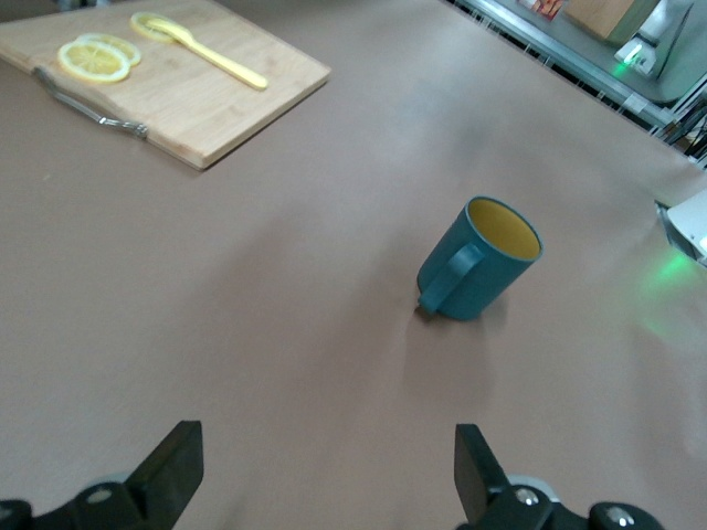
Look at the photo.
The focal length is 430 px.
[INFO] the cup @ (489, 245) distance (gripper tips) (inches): 9
